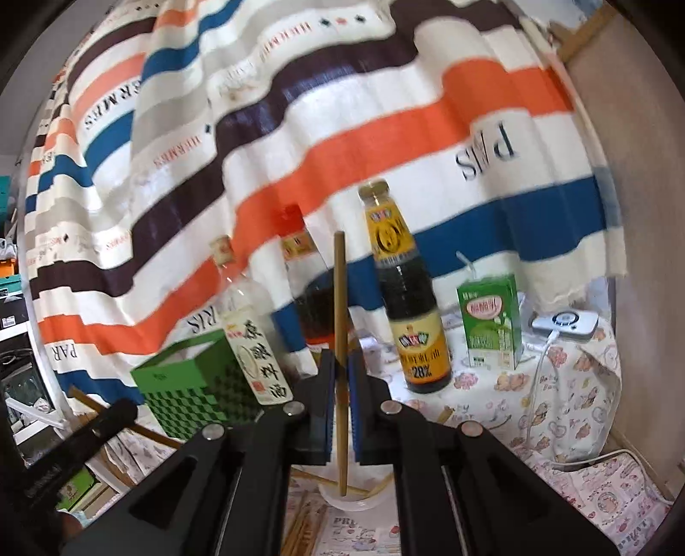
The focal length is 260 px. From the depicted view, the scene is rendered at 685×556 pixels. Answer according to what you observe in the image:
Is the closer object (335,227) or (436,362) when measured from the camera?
(436,362)

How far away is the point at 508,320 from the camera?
240 millimetres

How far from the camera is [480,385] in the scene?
253 millimetres

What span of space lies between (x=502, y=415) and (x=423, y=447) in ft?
0.923

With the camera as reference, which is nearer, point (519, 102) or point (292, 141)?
point (519, 102)

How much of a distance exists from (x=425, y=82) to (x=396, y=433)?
13.82 inches

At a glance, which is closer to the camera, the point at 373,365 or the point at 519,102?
the point at 519,102

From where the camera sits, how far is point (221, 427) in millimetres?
67

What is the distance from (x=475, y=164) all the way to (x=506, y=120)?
0.293 ft

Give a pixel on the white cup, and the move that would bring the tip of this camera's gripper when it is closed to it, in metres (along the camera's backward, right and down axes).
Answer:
[362,503], offset (-0.067, 0.021, 0.179)

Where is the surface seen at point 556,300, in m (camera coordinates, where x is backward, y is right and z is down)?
(-0.185, 0.203, 0.010)

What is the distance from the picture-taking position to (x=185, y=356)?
423 mm

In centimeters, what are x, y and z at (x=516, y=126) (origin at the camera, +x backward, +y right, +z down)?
(-15.9, 15.6, -14.4)

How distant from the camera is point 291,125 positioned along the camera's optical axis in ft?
0.903

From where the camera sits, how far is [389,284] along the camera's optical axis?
0.875 feet

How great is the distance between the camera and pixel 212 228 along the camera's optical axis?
36.7 cm

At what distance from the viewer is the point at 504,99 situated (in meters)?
0.157

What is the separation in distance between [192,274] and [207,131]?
9.35 inches
